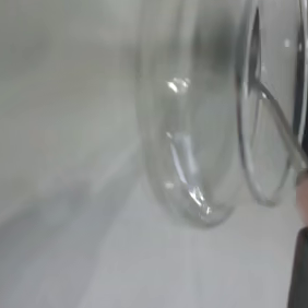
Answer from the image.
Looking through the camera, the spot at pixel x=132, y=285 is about 18.3 cm away.
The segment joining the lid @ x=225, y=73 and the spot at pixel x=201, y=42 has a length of 2.6 cm.
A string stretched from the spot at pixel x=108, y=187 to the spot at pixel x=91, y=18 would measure 4.2 cm.
